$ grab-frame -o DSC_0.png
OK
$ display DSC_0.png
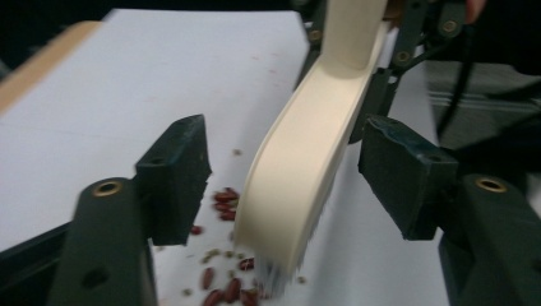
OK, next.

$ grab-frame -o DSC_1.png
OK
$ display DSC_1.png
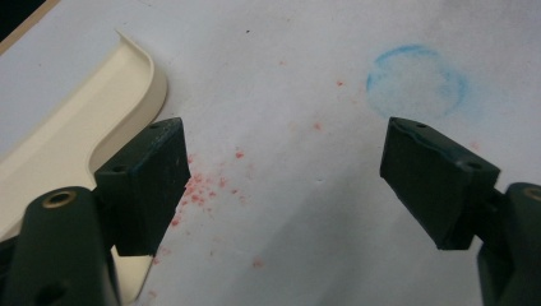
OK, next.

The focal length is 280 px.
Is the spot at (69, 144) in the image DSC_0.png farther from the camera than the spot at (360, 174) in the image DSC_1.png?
yes
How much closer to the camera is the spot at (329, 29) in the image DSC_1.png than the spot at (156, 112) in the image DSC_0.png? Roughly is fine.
0.14 m
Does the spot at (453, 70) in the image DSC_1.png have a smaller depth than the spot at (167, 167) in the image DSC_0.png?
no
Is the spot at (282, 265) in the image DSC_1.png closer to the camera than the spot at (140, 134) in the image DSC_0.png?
yes
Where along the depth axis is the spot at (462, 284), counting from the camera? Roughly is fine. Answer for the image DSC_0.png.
0.06 m
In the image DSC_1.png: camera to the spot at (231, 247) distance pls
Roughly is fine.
0.14 m
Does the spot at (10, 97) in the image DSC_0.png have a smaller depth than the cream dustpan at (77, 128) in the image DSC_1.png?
no
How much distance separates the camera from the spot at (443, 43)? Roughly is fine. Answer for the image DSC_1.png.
0.14 m
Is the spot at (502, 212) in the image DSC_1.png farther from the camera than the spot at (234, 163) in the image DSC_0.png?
no
